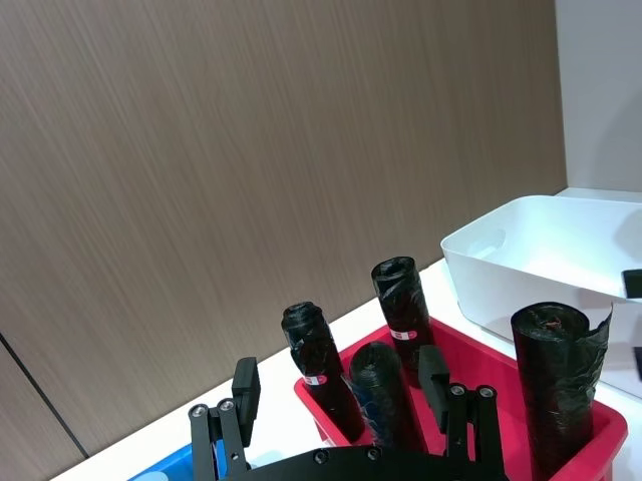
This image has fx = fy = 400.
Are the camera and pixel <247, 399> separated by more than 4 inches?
Yes.

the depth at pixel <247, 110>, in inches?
20.7 inches.

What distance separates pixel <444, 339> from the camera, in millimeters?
436 millimeters.

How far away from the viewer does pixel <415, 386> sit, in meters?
0.443 meters.

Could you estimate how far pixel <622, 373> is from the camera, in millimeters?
358 millimeters.

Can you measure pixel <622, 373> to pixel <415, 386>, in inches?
7.7 inches.

